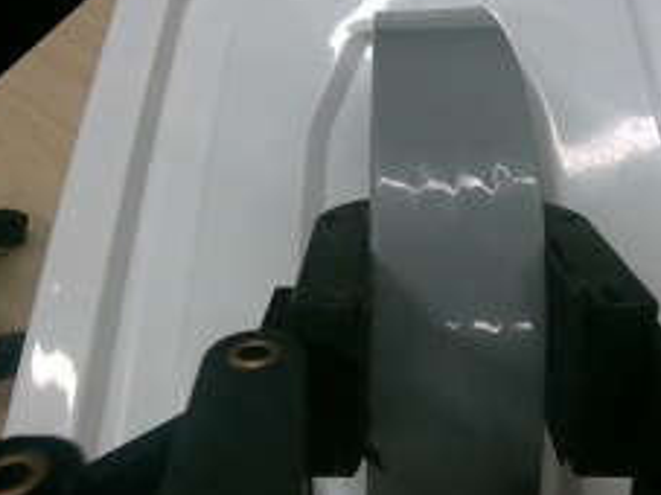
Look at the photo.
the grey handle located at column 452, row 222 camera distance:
86 millimetres
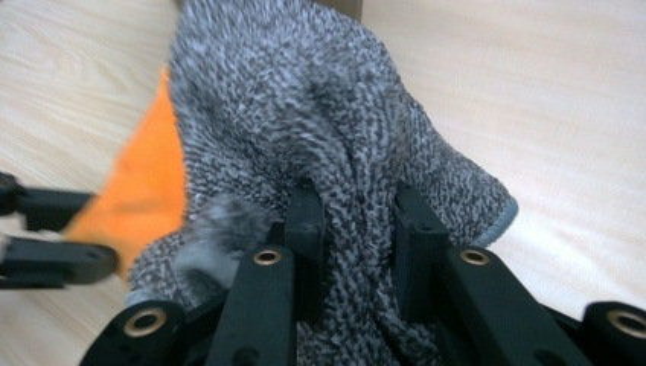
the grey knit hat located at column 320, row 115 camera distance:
89 millimetres
